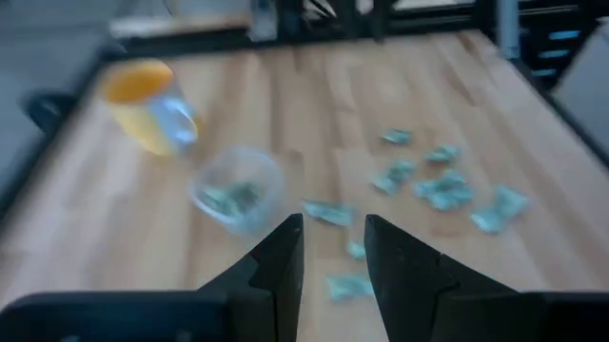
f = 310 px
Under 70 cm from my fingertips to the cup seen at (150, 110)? Yes
